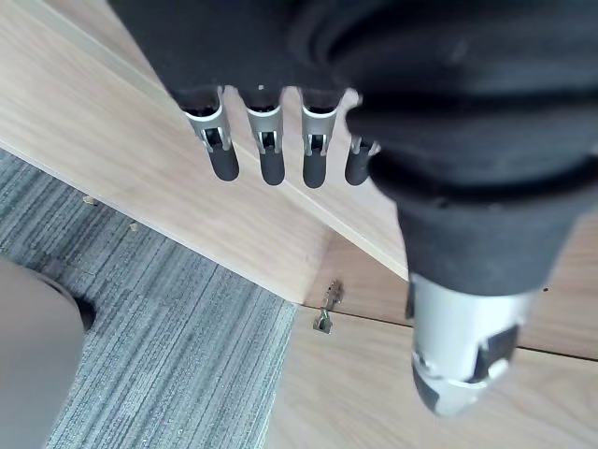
Query: camera to the surface at x=47, y=43 longer than camera to the surface at x=181, y=56? Answer yes or no.
Result: Yes
Query: Looking at this photo, what's the depth of the surface at x=177, y=73, in cm?
Result: 7.1
Query: For this image, determine the depth of the surface at x=126, y=427. I need it in cm.
Result: 48.9
